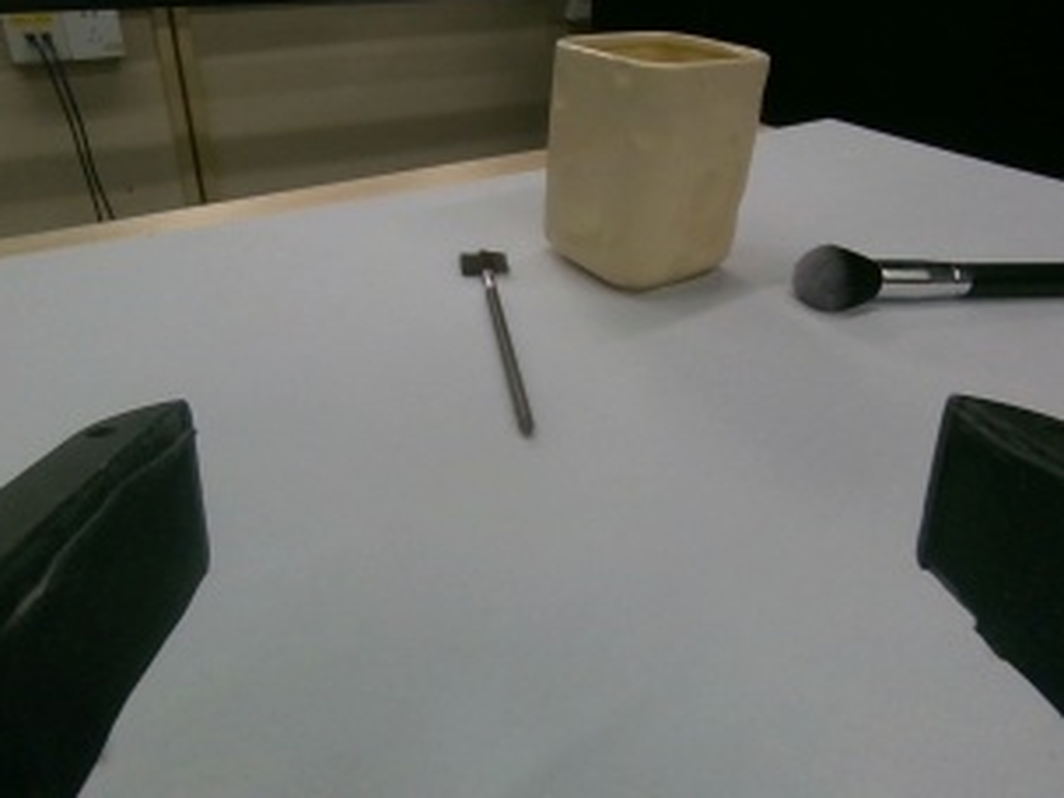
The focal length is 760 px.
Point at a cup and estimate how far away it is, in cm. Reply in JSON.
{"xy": [659, 92], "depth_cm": 32.1}
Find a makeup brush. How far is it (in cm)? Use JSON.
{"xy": [838, 281], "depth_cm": 36.0}
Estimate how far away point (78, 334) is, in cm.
33.0
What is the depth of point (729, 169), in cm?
35.8
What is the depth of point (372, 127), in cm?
165.4
